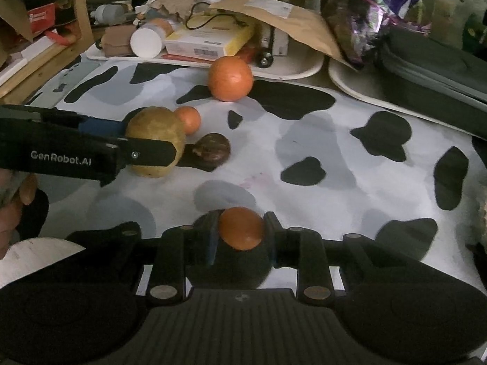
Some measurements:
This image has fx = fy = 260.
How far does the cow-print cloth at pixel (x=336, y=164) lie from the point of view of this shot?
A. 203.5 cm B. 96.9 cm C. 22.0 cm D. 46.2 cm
C.
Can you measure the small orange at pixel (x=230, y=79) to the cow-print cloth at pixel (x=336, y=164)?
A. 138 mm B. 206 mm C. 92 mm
A.
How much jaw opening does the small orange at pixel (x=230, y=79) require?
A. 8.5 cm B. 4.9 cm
B.
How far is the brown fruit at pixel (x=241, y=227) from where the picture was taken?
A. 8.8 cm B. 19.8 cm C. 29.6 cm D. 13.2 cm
D.
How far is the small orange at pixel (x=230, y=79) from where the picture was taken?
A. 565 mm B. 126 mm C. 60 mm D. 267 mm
D.
